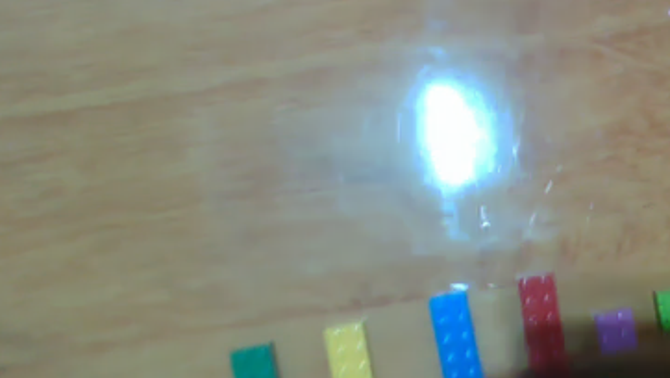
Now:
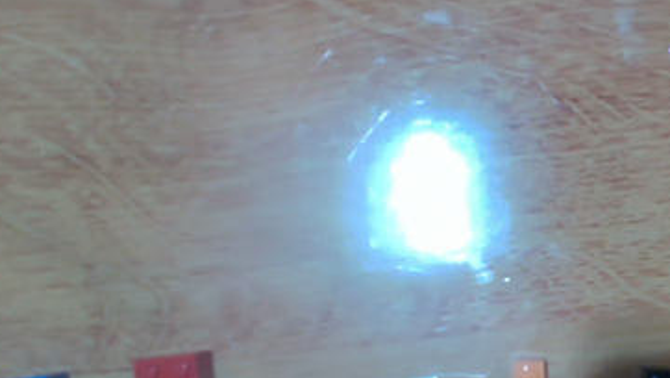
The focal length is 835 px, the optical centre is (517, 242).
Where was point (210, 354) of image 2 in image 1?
[553, 274]
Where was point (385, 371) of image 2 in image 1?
[657, 278]
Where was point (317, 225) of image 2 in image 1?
[611, 191]
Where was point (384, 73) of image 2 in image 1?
[647, 95]
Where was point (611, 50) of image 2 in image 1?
out of view
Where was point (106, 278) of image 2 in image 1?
[484, 231]
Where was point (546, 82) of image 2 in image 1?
out of view
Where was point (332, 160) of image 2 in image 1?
[618, 151]
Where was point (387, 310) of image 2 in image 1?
[657, 241]
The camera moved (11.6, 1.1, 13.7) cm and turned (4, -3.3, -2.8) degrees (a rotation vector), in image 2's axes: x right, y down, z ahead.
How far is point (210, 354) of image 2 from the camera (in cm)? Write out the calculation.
Match in image 1: (553, 274)
Lens distortion: small
Without the rotation = (553, 274) rotated by (-4, 3.3, 2.8) degrees = (599, 336)
Parallax in x = 599 - 210 = 389 px
Pixels from centre = 599 - 517 = 82 px
Depth = (focal length * move right - pixels from centre * move ahead) / parallax = (835 * 11.6 - 82 * 13.7) / 389 = (9686 - 1123.4) / 389 = 8562.6 / 389 = 22.0 cm
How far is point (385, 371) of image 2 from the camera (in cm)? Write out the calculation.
Match in image 1: (657, 278)
Lens distortion: small
Without the rotation = (657, 278) rotated by (-4, 3.3, 2.8) degrees = (705, 346)
Parallax in x = 705 - 385 = 320 px
Pixels from centre = 705 - 517 = 188 px
Depth = (focal length * move right - pixels from centre * move ahead) / parallax = (835 * 11.6 - 188 * 13.7) / 320 = (9686 - 2575.6) / 320 = 7110.4 / 320 = 22.2 cm
